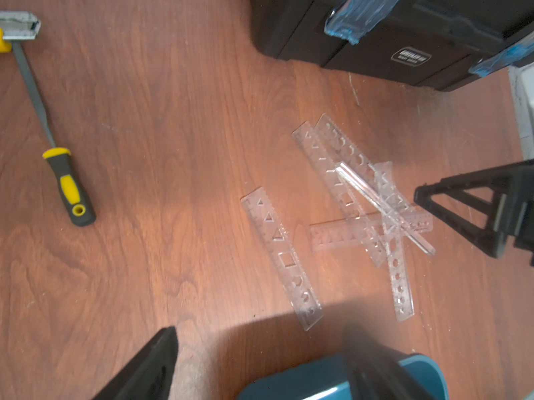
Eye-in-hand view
I need to point straight at the small screwdriver. How much left/right, how much up/down (inches)? Correction is 5.9 inches to the left and 0.5 inches up.
I need to point straight at the black toolbox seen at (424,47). How much left/right, how much up/down (inches)? Correction is 7.9 inches to the right and 4.9 inches up.
How big is the gap between the gripper tips and the ruler seen at (257,204) (inches)? My estimate: 6.5 inches.
Guess how far the black toolbox is from the lens. (Unit: inches) The camera is 10.9 inches from the black toolbox.
Compute the depth of the small screwdriver in camera coordinates. (Unit: inches) Looks like 7.0 inches.
